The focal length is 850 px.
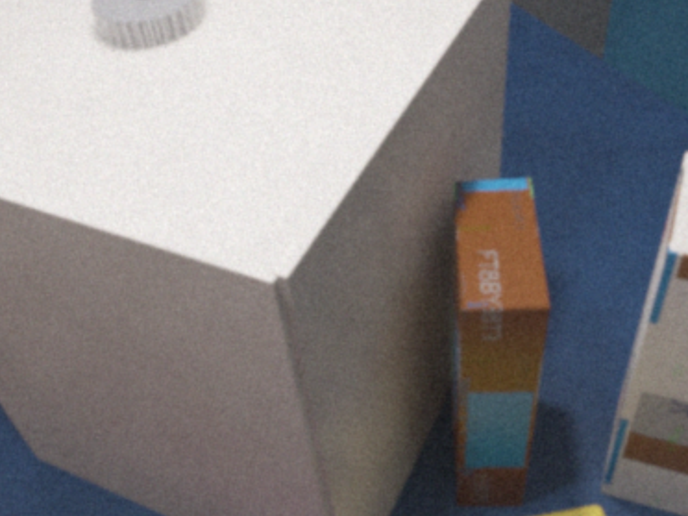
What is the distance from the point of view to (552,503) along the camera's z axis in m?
0.512

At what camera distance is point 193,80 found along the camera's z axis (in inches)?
14.98

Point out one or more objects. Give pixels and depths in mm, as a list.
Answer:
- gear (148, 8): 400 mm

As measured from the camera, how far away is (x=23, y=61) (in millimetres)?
404

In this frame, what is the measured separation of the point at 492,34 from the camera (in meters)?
0.440

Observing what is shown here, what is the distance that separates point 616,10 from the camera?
2.595 meters

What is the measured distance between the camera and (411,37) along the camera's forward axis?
38.8 centimetres

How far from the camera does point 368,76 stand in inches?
14.58

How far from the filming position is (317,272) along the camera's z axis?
1.031 feet
